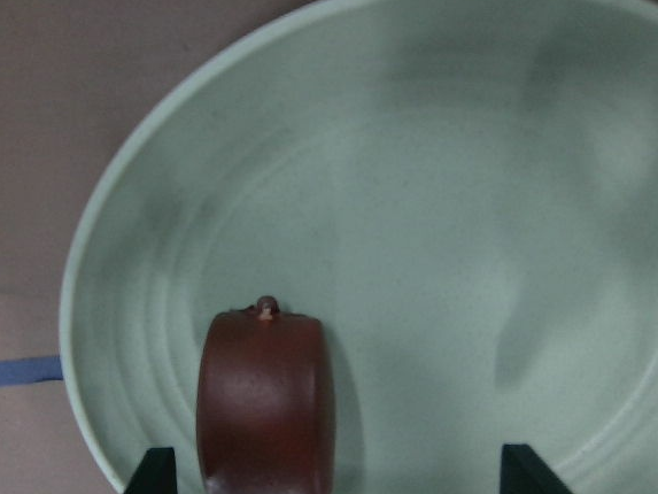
What is the current distance between the fingertips and the plate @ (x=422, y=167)? Something like 89 mm.
